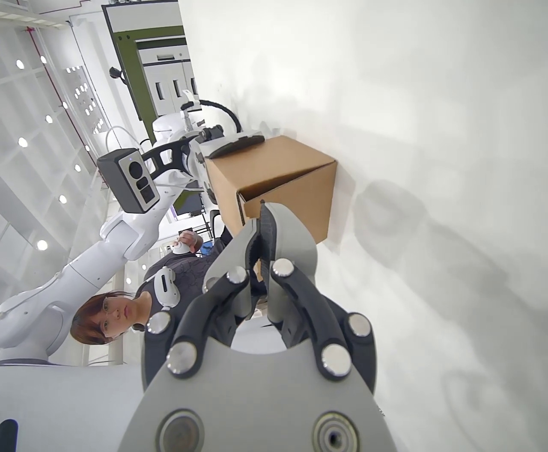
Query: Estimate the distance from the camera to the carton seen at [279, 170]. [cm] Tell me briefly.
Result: Estimated at 14.3 cm.
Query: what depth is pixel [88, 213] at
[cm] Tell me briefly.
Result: Approximately 535.8 cm.
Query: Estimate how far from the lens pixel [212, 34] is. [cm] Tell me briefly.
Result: Maybe 28.5 cm.
